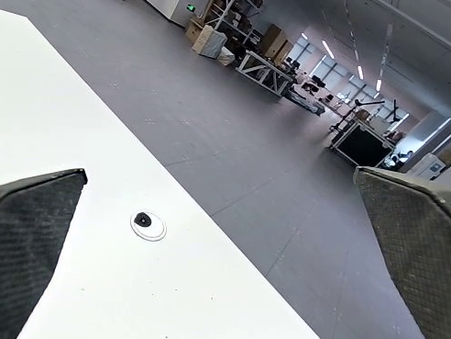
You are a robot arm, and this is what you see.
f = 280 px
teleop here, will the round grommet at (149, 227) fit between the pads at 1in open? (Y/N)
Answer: N
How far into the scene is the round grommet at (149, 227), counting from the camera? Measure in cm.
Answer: Around 44.1cm.
